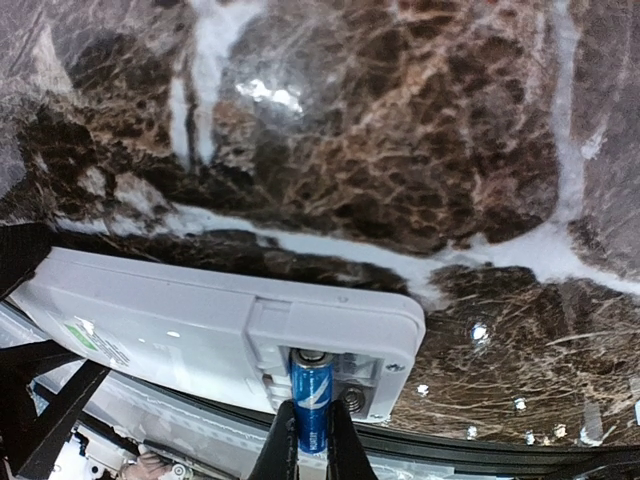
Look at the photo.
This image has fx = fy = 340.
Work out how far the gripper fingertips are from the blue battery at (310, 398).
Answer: 21 millimetres
